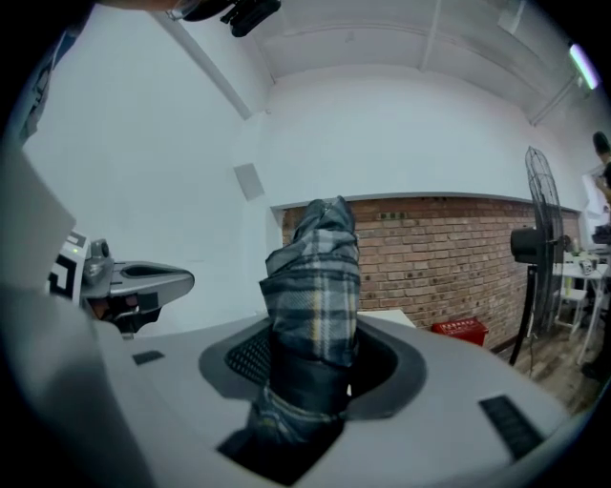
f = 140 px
**Question:** Based on this photo, what's the distance between the spot at pixel (204, 138) and the umbrella at (315, 287)? [cm] Format: JSON
**Answer:** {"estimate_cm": 93.4}

**Question:** What's the distance from my viewpoint to the umbrella at (315, 287)? [cm] Format: JSON
**Answer:** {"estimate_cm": 7.8}

**Question:** Depth estimate for the spot at pixel (364, 249), please. [cm] Format: JSON
**Answer:** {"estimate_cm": 93.2}

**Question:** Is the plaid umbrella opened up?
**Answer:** No, it's folded up.

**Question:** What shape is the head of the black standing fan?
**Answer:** The fan's head is round, though it is seen from the side here.

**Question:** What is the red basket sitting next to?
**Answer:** The red basket is next to the brick wall.

**Question:** Give the depth of the spot at pixel (204, 138) relative to the camera. [cm] Format: JSON
**Answer:** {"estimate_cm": 56.0}

